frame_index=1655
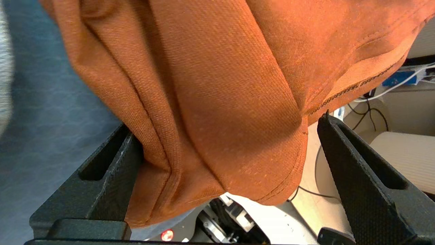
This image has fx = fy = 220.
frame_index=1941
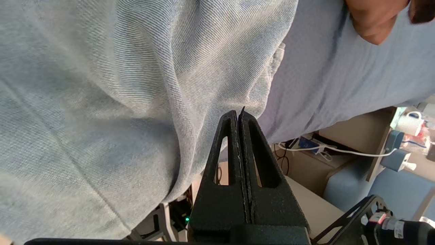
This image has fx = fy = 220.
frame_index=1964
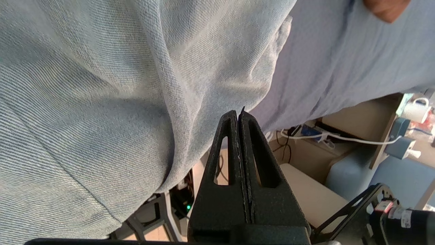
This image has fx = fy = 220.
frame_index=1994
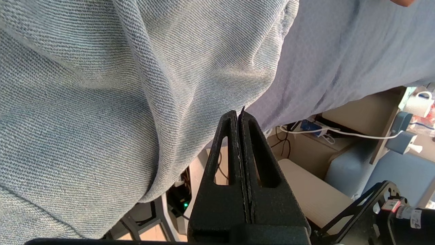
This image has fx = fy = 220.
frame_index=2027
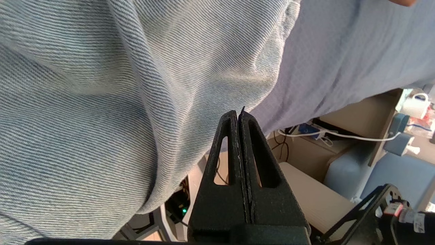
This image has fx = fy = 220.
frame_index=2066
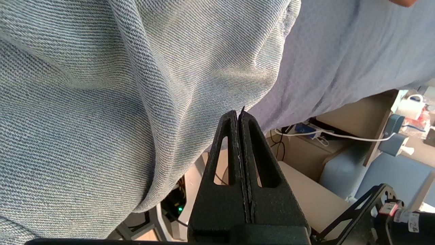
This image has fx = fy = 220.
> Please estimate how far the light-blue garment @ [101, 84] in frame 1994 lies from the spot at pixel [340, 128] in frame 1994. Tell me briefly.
53.3 in or so.
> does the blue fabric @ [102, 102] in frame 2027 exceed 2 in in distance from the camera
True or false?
true
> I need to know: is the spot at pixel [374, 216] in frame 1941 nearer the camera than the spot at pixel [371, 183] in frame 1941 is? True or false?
true
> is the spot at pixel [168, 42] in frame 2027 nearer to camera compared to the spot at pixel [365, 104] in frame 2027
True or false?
true
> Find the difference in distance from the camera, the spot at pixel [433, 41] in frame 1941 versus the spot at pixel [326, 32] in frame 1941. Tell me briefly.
by 11.5 in
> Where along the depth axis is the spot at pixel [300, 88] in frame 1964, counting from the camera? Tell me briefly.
11.4 in.
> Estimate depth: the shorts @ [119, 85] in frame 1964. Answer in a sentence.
Its depth is about 4.7 in.
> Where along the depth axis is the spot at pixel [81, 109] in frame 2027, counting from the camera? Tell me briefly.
3.7 in or so.
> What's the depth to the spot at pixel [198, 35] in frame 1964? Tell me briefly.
Roughly 5.5 in.
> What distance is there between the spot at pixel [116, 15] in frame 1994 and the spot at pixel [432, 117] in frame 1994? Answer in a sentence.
I'd say 52.2 in.
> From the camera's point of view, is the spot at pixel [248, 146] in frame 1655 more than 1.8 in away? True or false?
true
